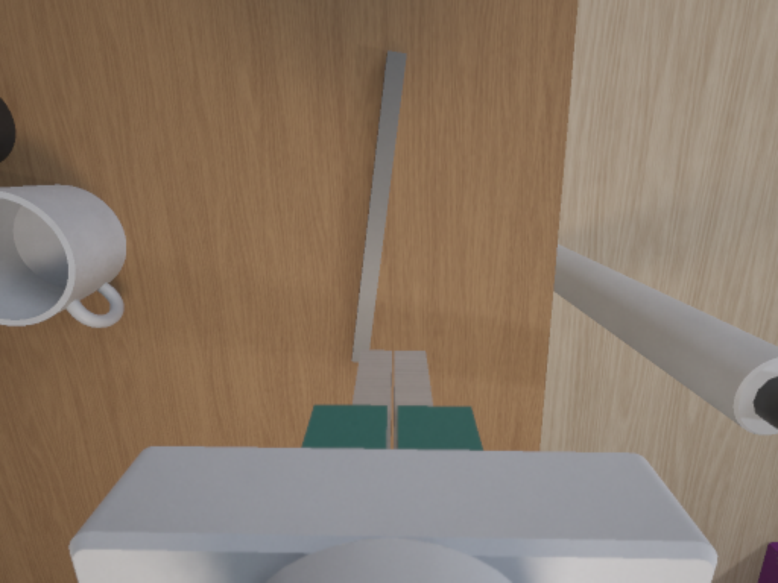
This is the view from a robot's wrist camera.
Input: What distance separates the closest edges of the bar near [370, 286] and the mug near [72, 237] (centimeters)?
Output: 19.6
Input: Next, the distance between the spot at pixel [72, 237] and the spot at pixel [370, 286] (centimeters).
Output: 22.6
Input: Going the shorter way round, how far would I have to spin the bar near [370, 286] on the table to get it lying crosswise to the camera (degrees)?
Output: 83
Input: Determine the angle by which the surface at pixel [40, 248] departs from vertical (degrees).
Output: 90
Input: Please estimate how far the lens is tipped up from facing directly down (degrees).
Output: 17
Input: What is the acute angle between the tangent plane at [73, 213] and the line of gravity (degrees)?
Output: 2
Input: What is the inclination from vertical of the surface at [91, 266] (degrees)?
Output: 1
